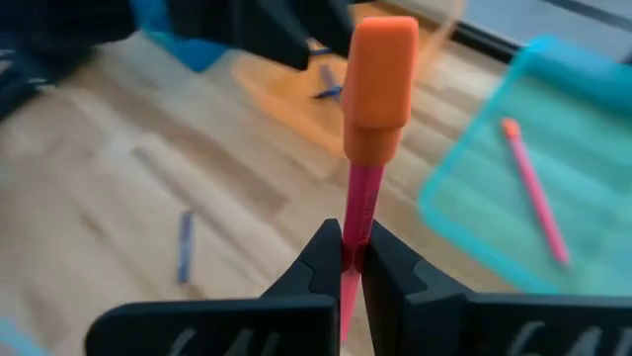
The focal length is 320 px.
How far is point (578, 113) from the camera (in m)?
0.39
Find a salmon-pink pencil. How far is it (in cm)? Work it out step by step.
Location: (510, 125)
Edge pixels: (507, 117), (565, 264)
Apparent span = sqrt((565 - 507)^2 + (264 - 117)^2) = 158 px
Real span ≈ 17.9 cm
Distance from the camera = focal length * real span / apparent span = 320 * 17.9 / 158 = 36.3 cm
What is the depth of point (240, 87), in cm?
47.4
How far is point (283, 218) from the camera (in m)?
0.39
